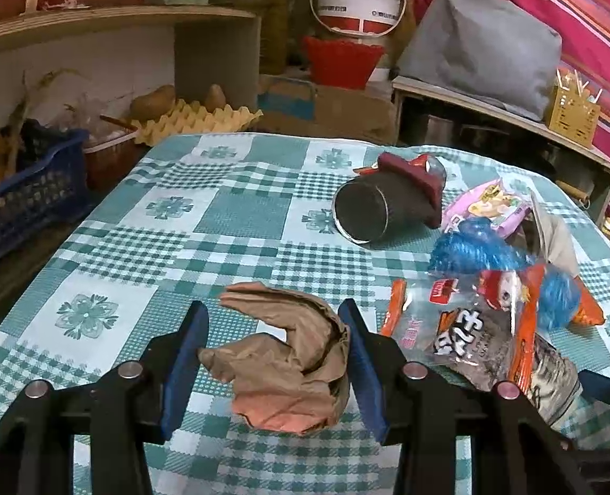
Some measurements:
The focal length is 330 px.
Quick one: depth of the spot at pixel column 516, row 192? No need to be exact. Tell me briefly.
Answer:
The range from the camera to the spot at pixel column 516, row 192 is 44 centimetres.
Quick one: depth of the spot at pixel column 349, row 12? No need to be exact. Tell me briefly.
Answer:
The range from the camera to the spot at pixel column 349, row 12 is 81 centimetres.
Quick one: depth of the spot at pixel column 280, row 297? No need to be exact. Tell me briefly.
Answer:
The range from the camera to the spot at pixel column 280, row 297 is 11 centimetres.
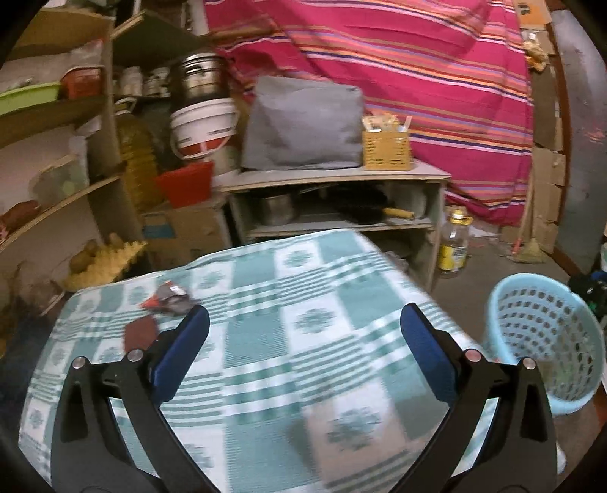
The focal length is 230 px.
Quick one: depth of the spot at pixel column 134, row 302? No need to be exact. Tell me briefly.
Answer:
The range from the camera to the spot at pixel column 134, row 302 is 34 centimetres.
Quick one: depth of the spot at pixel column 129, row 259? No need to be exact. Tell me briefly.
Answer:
The range from the camera to the spot at pixel column 129, row 259 is 61 centimetres.
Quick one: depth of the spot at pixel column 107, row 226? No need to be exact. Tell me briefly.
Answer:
The range from the camera to the spot at pixel column 107, row 226 is 69 centimetres.
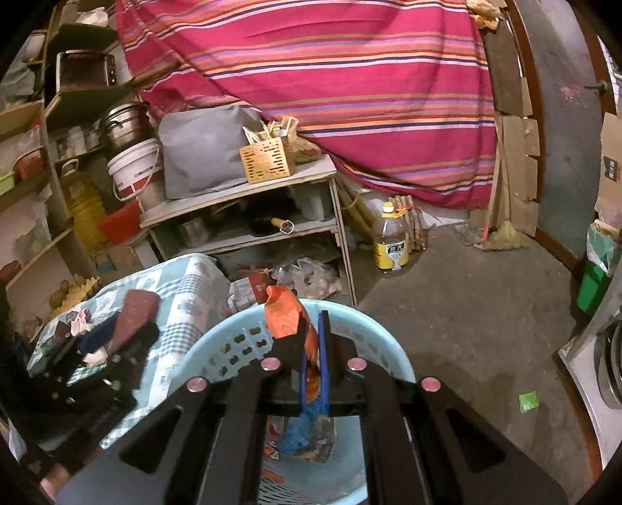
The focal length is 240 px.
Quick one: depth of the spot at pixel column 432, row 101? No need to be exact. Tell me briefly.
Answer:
The range from the camera to the spot at pixel column 432, row 101 is 85 centimetres.
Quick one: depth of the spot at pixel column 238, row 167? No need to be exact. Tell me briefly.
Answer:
The range from the camera to the spot at pixel column 238, row 167 is 77 centimetres.
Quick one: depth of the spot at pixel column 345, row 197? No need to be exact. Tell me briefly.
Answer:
The range from the camera to the spot at pixel column 345, row 197 is 101 centimetres.
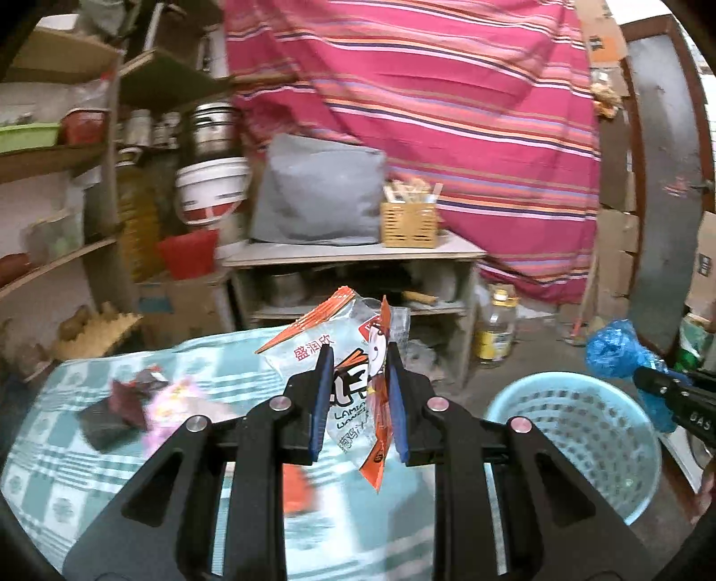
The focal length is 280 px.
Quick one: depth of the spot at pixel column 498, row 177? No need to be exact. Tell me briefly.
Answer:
The range from the camera to the spot at pixel column 498, row 177 is 100 centimetres.
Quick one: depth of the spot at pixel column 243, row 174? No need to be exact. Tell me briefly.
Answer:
The range from the camera to the spot at pixel column 243, row 174 is 92 centimetres.
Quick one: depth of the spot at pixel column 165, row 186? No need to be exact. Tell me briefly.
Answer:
The range from the camera to the spot at pixel column 165, row 186 is 90 centimetres.
